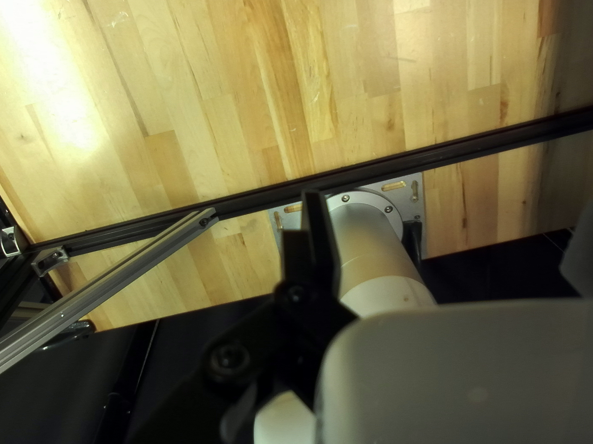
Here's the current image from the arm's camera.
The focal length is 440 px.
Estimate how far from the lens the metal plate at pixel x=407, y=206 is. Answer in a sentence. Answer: The depth is 536 mm.
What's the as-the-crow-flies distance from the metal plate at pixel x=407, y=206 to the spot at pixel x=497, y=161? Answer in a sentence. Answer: I get 113 mm.
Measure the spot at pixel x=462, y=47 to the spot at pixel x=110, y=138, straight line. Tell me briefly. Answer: Approximately 382 mm.
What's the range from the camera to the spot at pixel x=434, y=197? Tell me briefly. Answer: About 536 mm.
